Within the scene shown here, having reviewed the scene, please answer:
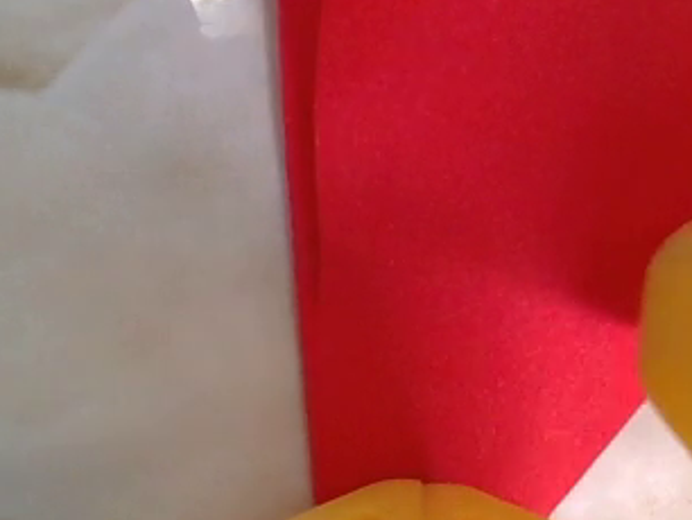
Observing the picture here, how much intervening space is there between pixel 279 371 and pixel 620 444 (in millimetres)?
44

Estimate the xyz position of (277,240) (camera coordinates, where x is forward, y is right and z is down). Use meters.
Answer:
(0.082, -0.006, -0.002)

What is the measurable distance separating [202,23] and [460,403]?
4.6 cm

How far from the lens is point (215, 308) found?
3.24 inches

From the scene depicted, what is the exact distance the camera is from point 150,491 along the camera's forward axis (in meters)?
0.085

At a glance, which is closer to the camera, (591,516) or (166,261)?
(166,261)

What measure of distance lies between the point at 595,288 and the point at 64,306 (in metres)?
0.054

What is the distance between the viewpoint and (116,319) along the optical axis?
0.261ft

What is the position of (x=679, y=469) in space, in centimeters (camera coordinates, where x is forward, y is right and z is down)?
(10.8, 4.1, 2.6)

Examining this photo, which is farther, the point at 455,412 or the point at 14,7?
the point at 455,412

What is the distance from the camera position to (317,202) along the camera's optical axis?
8.1cm

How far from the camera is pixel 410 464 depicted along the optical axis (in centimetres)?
9.3

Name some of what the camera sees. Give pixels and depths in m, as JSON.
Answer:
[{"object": "paper", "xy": [609, 107], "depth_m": 0.089}]

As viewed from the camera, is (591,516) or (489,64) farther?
(591,516)

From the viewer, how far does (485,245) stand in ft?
0.290

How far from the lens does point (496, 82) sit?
84 millimetres

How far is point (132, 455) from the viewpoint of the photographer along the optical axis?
0.084 m
